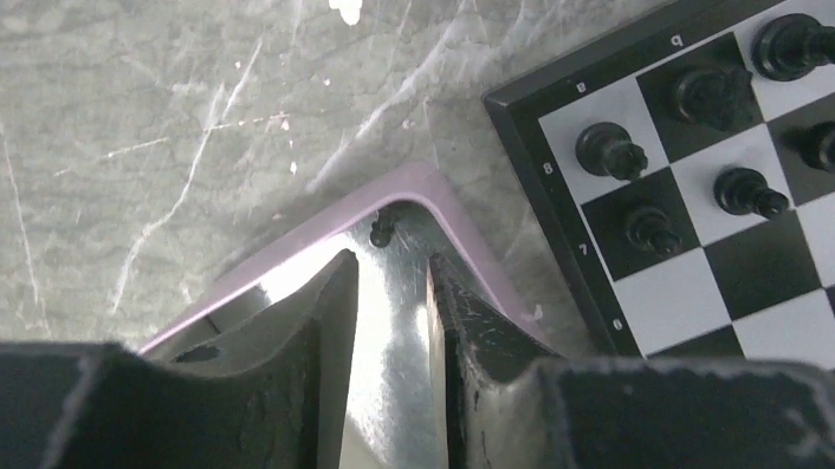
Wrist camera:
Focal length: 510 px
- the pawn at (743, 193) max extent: 0.8 inches
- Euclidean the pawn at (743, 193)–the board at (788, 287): 1.7 inches
